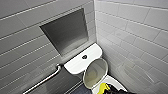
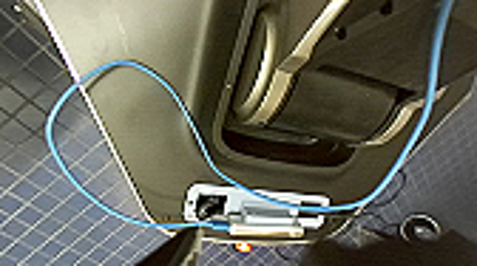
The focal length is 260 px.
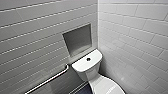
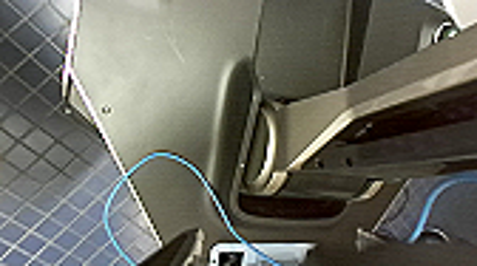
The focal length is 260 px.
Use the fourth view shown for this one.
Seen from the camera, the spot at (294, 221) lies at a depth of thirty-nine centimetres.
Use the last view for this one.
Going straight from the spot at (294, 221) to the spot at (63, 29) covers fifty-nine centimetres.
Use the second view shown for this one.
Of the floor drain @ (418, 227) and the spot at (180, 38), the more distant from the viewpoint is the floor drain @ (418, 227).
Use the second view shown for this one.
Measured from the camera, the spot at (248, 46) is twenty-six centimetres away.
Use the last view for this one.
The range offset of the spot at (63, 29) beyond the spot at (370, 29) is eleven centimetres.
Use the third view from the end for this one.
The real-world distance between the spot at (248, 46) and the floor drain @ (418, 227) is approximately one hundred eleven centimetres.
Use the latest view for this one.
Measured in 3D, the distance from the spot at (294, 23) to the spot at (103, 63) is thirty centimetres.
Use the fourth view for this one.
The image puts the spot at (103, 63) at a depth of thirty-one centimetres.
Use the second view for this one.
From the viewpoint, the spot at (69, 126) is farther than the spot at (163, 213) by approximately twenty-three centimetres.
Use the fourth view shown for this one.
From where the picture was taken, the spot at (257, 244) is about forty centimetres away.
